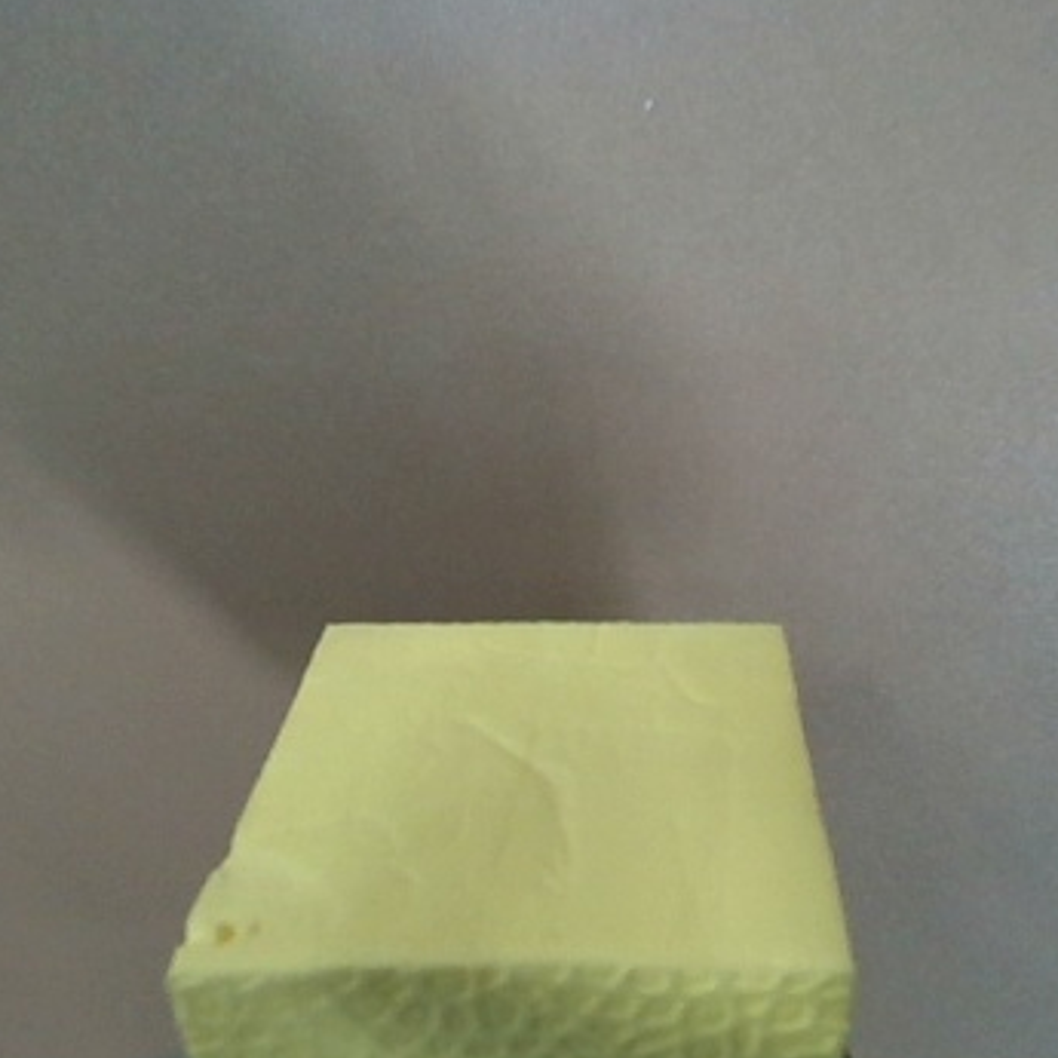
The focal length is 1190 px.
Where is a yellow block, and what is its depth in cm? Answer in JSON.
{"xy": [510, 976], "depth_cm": 10.1}
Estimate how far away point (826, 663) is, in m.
0.22
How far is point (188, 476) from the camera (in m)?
0.22
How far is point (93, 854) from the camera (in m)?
0.25
